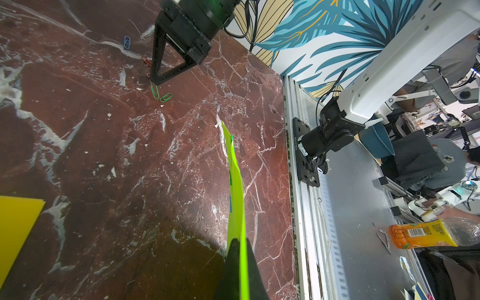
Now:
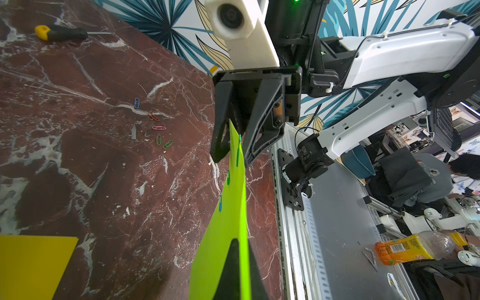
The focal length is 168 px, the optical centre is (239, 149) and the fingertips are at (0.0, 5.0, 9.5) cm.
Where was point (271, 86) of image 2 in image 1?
out of view
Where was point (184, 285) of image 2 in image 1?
[184, 263]
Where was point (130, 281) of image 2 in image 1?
[116, 257]
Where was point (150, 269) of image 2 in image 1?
[142, 243]
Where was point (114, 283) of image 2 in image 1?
[95, 258]
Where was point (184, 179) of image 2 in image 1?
[185, 140]
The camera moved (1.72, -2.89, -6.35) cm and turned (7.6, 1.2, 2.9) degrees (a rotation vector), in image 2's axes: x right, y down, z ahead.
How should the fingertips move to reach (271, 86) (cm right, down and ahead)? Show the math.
Match in image 1: out of view, so can't triangulate
Estimated depth ≈ 16.1 cm
Right of the camera ≈ 3.1 cm
Down from the camera ≈ -5.6 cm
From the fingertips = (right, down, depth) − fingertips = (3.1, -5.6, 16.1) − (0.0, 5.0, 9.5) = (3.1, -10.6, 6.6) cm
Would the fingertips close on that exact spot? no
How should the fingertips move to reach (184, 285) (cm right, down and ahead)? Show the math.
Match in image 1: (184, 263)
Lens distortion: small, but non-square pixels can throw off triangulation
Estimated depth ≈ 24.8 cm
Right of the camera ≈ -8.1 cm
Down from the camera ≈ 18.8 cm
From the fingertips = (right, down, depth) − fingertips = (-8.1, 18.8, 24.8) − (0.0, 5.0, 9.5) = (-8.1, 13.8, 15.3) cm
Would the fingertips close on that exact spot? no
